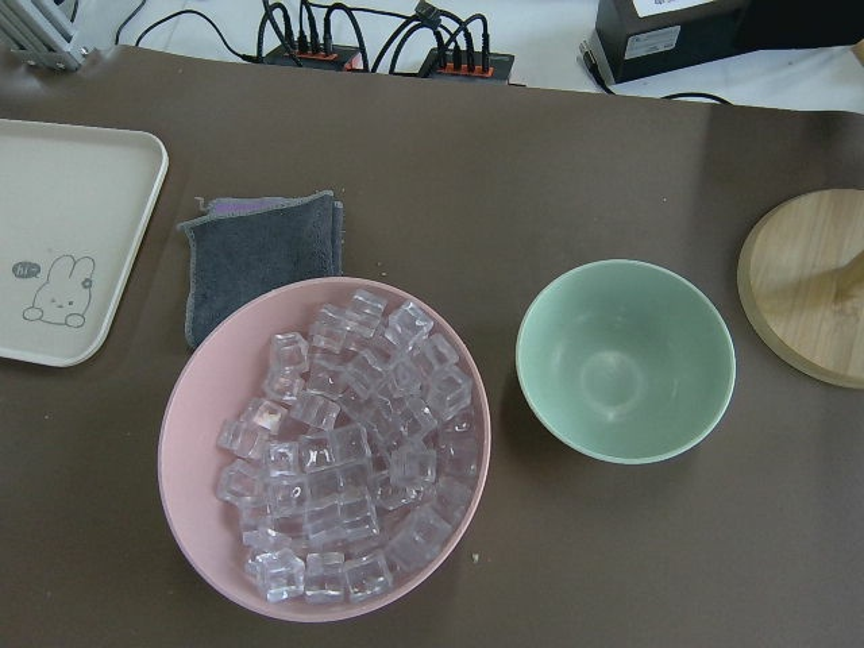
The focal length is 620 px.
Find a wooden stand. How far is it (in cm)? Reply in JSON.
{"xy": [802, 255], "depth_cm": 44.9}
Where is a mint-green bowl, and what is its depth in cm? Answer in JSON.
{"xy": [625, 351], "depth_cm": 44.0}
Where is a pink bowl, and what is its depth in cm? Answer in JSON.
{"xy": [223, 374], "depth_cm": 41.1}
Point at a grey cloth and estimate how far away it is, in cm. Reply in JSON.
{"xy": [253, 246], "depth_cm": 51.2}
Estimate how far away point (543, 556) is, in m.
0.416
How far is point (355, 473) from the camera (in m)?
0.408
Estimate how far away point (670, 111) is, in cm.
51.5
